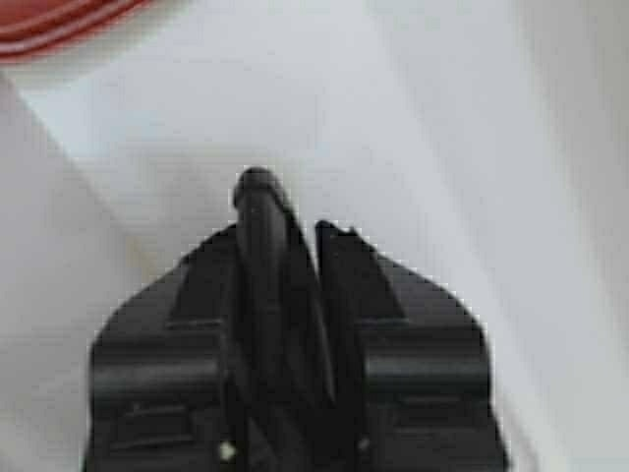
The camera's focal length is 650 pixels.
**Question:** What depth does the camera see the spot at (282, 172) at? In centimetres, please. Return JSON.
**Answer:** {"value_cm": 30.8}

